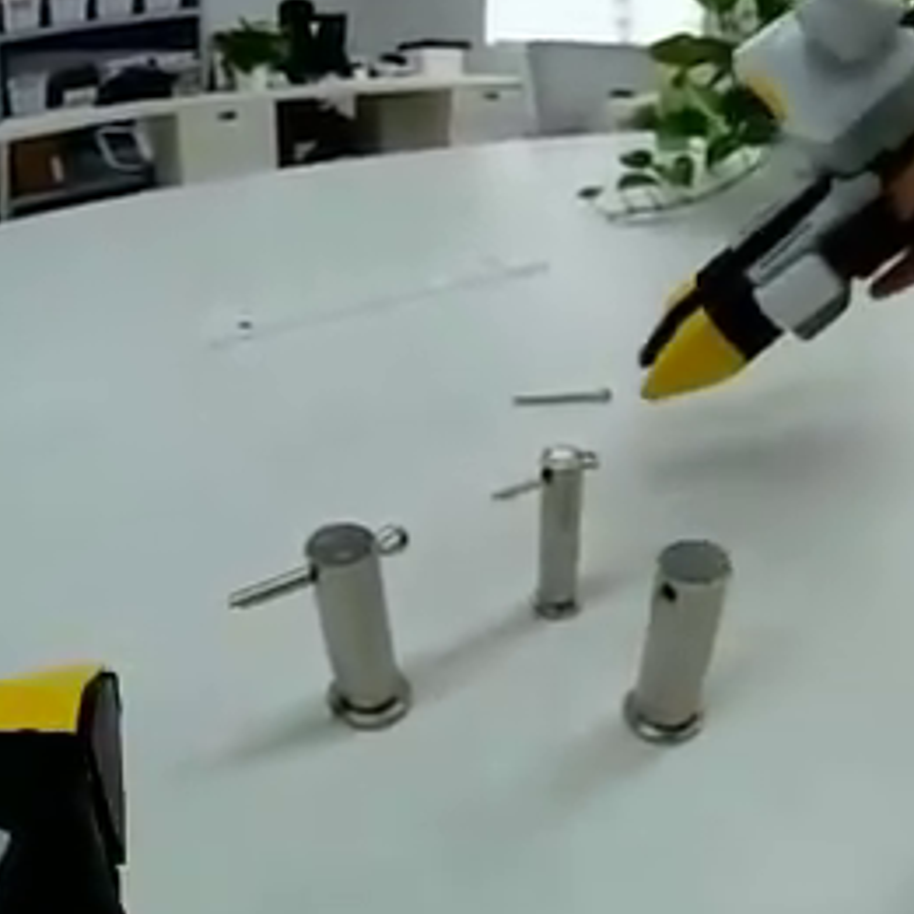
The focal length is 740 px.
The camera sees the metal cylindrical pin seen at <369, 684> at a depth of 0.197m.
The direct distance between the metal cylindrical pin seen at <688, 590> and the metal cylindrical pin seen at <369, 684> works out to 0.096m.
